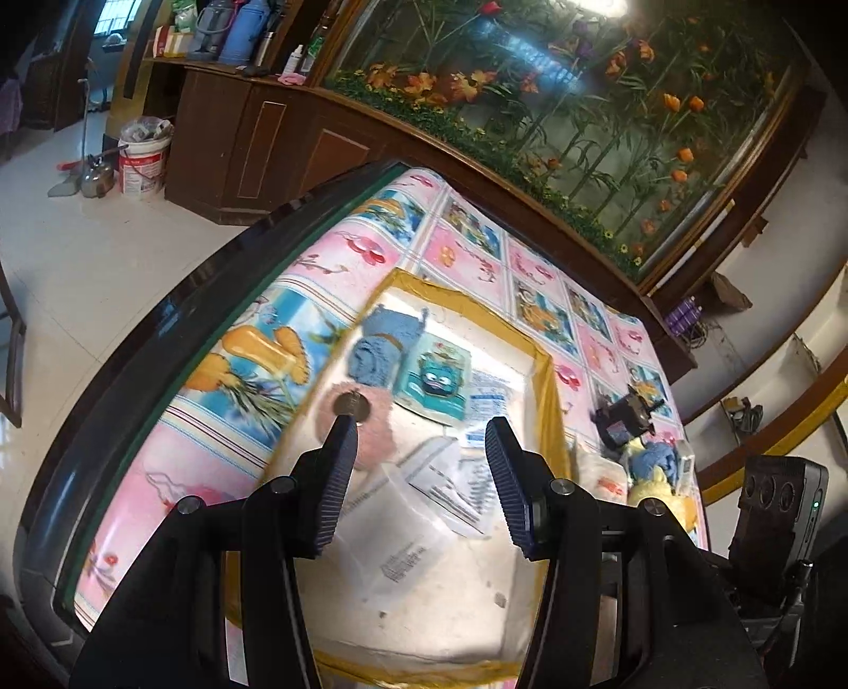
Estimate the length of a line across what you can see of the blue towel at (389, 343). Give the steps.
True span: about 3.6 cm
Edge pixels: (362, 327), (404, 353)
Apparent span = sqrt((404 - 362)^2 + (353 - 327)^2) = 49 px
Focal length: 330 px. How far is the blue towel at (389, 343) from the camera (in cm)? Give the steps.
Distance = focal length * true span / apparent span = 330 * 3.6 / 49 = 24.2 cm
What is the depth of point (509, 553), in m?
0.200
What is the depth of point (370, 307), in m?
0.254
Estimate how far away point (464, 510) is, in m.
0.191
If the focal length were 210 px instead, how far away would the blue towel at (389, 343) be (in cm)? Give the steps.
Distance = focal length * true span / apparent span = 210 * 3.6 / 49 = 15.4 cm
